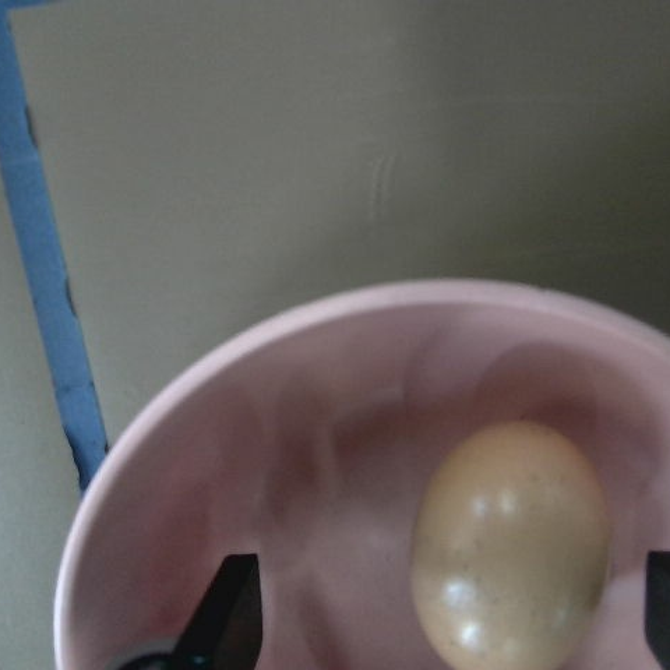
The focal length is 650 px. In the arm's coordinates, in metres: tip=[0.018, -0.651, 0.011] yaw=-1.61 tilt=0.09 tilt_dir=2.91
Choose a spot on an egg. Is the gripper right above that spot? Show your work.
Egg: at (511, 531)
Where the gripper would land: (448, 568)
Offset right in the picture: about 0.010 m
Offset up in the picture: about 0.024 m
Picture right, in the arm's axes = (cos(yaw), sin(yaw)) = (cos(-1.61), sin(-1.61)) = (-0.039, -0.999)
Picture up, in the arm's axes = (-sin(yaw), cos(yaw)) = (0.999, -0.039)
Move = offset right * picture right + offset up * picture up = 0.010 * (-0.039, -0.999) + 0.024 * (0.999, -0.039) = (0.024, -0.011) m
Goal = tip + move = (0.018, -0.651) + (0.024, -0.011) = (0.042, -0.662) m
Distance to move = sqrt(0.024^2 + (-0.011)^2) = 0.026 m
Lined up (within 0.02 m)? 0.026 >= 0.02, so no
